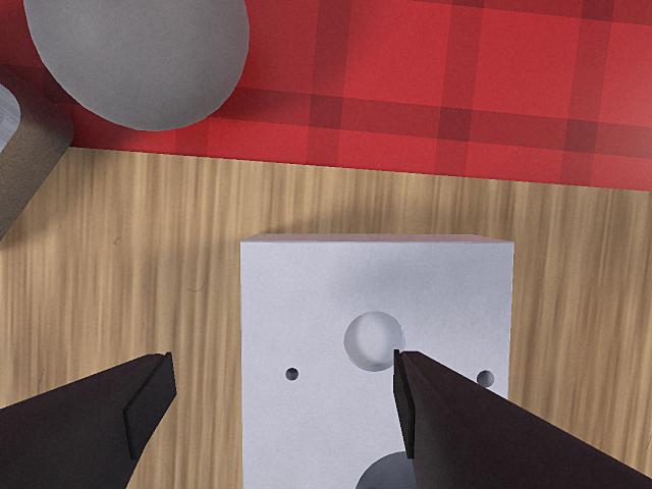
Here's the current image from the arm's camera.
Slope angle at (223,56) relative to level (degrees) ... 66°
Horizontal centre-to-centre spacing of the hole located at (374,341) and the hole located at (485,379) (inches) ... 1.6 inches
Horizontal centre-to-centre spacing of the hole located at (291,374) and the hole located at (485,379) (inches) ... 2.6 inches
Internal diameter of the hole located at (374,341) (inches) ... 0.8 inches
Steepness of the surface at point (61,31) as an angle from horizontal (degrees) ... 34°
